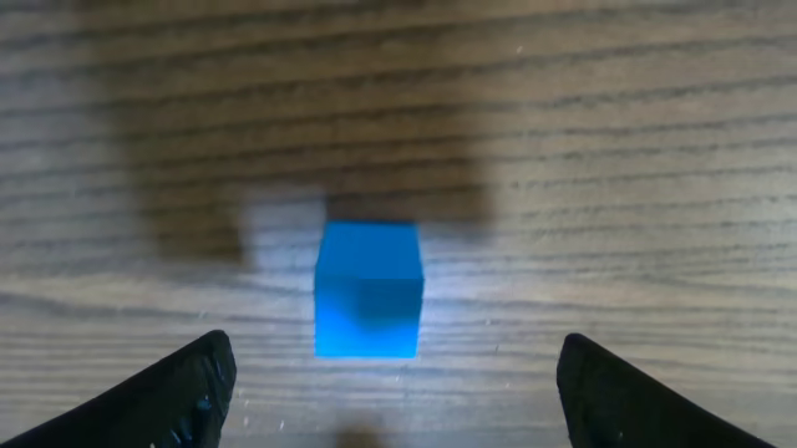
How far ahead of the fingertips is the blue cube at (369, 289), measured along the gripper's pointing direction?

0.6 cm

